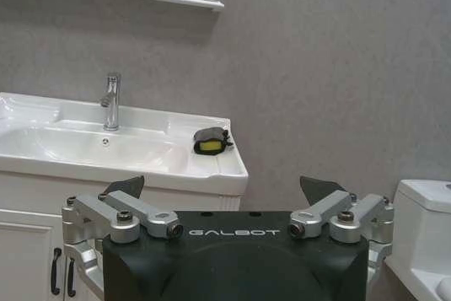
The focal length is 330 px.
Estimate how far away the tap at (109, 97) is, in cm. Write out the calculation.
Physical size ≈ 16.6 cm
Edges: (108, 130), (111, 72)
Apparent size = √((111 − 108)² + (130 − 72)²) = 58 px
Distance = focal length × physical size ÷ apparent size = 330 × 16.6 ÷ 58 = 94.4 cm
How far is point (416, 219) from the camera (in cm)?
94.2
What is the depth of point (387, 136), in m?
1.02
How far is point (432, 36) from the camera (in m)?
0.94
